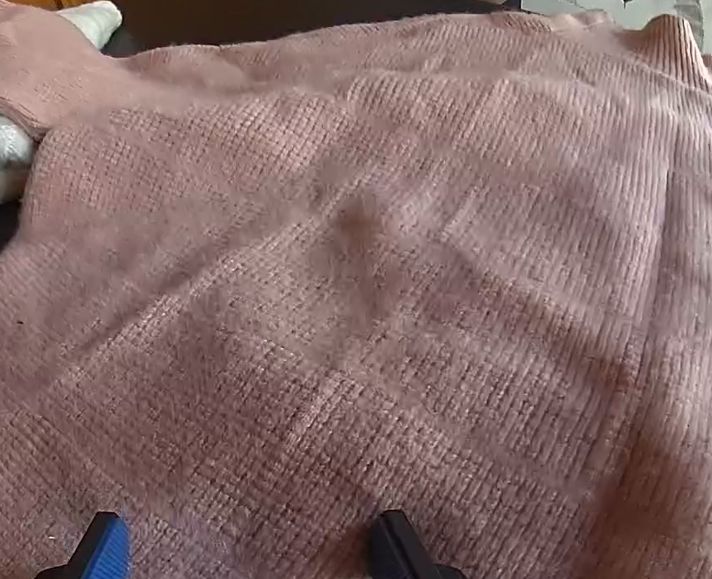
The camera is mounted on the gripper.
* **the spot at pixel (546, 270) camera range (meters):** 0.161
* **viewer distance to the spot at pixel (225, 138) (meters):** 0.204
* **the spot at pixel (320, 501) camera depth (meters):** 0.113
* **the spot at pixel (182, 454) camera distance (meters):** 0.122
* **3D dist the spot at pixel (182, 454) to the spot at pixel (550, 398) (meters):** 0.100
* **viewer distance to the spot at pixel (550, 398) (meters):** 0.129
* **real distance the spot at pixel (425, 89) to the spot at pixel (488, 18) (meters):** 0.147
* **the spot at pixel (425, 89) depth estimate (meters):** 0.229
